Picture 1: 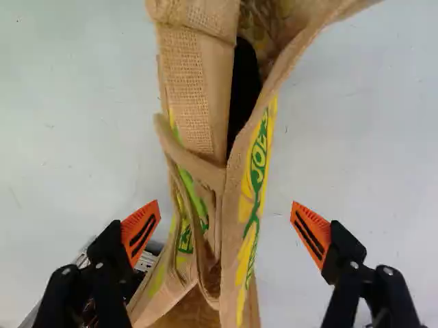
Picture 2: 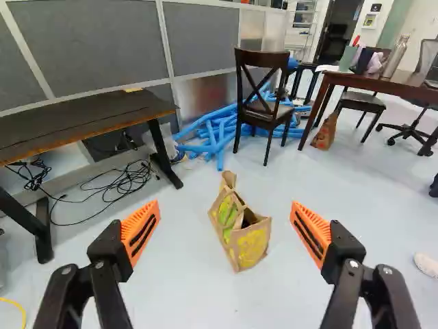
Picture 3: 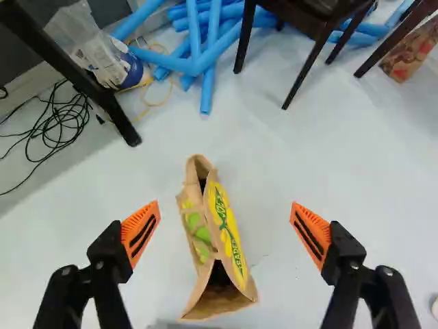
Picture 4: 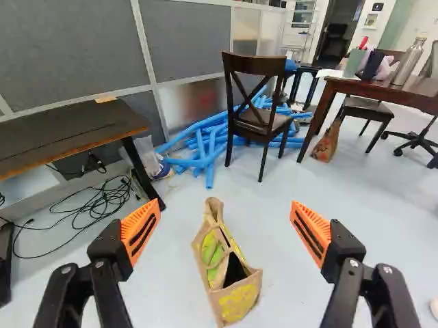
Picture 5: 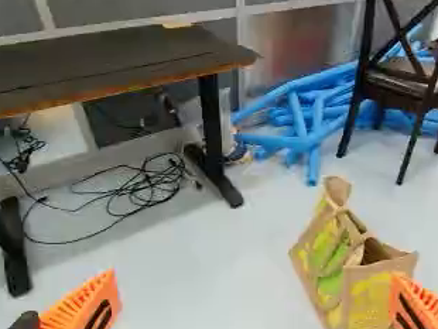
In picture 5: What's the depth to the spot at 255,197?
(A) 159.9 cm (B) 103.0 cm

(A) 159.9 cm

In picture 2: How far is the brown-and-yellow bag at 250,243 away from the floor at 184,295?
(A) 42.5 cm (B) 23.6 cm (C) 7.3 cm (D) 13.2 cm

(A) 42.5 cm

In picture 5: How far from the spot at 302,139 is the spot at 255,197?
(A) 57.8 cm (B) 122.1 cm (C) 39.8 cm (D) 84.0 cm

(C) 39.8 cm

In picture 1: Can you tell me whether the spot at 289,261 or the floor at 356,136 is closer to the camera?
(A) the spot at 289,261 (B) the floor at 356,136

(B) the floor at 356,136

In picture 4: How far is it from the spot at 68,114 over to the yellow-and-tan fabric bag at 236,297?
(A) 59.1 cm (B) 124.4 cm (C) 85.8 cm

(B) 124.4 cm

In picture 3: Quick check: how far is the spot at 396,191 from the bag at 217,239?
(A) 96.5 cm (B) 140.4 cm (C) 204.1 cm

(A) 96.5 cm

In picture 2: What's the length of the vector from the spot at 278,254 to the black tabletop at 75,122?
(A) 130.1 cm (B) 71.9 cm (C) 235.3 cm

(A) 130.1 cm

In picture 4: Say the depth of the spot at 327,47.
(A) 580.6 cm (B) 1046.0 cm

(A) 580.6 cm

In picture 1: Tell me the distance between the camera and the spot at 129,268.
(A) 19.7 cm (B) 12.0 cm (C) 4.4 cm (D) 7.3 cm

(B) 12.0 cm

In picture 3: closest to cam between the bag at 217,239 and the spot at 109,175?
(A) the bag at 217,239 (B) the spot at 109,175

(A) the bag at 217,239

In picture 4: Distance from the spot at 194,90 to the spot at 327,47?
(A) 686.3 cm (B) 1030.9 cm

(A) 686.3 cm

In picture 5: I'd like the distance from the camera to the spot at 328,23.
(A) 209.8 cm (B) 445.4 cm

(A) 209.8 cm

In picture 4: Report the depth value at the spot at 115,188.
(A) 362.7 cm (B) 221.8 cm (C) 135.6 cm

(C) 135.6 cm

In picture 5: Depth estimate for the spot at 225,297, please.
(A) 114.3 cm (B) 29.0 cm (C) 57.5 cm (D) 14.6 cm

(A) 114.3 cm

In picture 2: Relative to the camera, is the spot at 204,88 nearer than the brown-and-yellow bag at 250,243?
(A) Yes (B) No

(B) No

